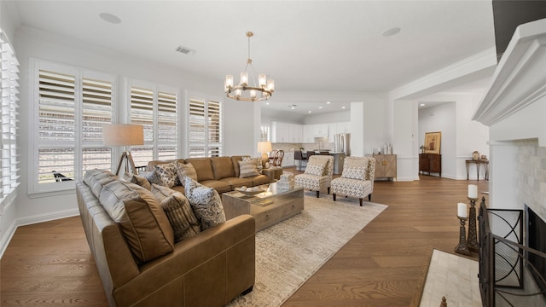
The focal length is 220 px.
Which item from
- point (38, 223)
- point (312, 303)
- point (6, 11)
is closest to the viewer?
point (312, 303)

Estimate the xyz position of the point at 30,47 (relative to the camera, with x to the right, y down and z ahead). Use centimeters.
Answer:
(-349, -153, 310)

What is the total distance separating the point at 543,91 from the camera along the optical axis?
2.69 ft

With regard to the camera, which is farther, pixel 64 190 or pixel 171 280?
pixel 64 190

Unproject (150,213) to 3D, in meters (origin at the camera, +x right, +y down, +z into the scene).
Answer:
(-0.66, 0.32, 1.16)

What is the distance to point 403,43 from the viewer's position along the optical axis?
3473mm

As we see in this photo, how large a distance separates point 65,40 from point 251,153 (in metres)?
4.22

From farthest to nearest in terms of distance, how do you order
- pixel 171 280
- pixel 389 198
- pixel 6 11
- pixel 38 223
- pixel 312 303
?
pixel 389 198, pixel 38 223, pixel 6 11, pixel 312 303, pixel 171 280

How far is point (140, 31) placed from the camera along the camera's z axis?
10.3 ft

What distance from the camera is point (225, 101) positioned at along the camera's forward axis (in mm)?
5613

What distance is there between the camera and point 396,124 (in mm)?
6555

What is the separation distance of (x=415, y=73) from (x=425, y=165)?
4.04 m

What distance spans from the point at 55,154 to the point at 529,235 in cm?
554

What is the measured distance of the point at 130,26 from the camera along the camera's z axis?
300cm

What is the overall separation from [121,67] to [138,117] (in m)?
0.92

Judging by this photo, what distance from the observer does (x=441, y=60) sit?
4.19m

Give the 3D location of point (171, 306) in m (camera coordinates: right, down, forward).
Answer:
(-0.54, 0.82, 1.16)

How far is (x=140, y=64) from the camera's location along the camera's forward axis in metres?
4.17

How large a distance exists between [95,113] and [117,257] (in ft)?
12.0

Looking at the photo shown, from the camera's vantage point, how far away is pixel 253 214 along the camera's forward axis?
2816 mm

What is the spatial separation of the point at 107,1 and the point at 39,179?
2.73 meters

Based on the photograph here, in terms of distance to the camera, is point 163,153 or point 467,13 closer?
point 467,13

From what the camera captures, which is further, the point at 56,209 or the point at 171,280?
the point at 56,209
